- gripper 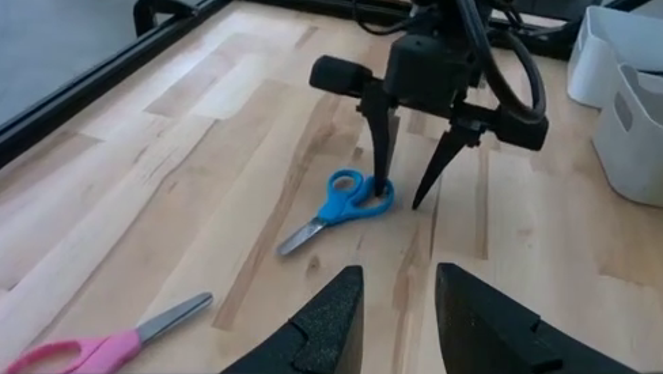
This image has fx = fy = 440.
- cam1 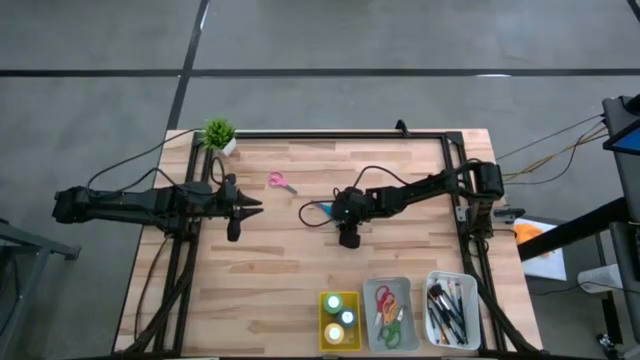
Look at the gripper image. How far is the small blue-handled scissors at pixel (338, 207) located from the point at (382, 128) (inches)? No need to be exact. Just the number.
3
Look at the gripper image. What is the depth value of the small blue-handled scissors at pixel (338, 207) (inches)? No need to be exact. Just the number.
14
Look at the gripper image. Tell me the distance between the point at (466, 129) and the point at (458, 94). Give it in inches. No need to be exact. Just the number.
1
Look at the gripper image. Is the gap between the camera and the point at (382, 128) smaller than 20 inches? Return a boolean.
True
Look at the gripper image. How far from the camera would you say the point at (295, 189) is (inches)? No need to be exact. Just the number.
15
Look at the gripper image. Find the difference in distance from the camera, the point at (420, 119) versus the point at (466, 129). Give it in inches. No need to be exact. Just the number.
6
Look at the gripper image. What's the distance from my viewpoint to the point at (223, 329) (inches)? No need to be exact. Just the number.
11
